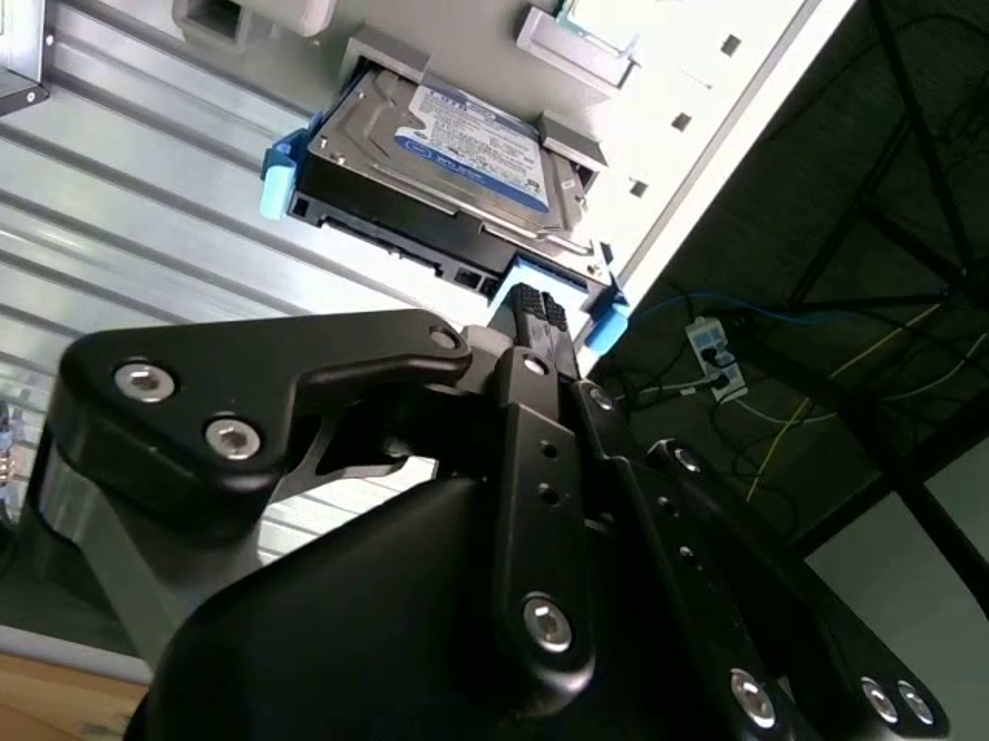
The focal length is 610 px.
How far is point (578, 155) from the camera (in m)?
0.281
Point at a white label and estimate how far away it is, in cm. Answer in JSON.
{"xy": [469, 138], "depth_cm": 23.8}
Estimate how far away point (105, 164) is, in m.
0.327
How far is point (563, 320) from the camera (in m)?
0.160
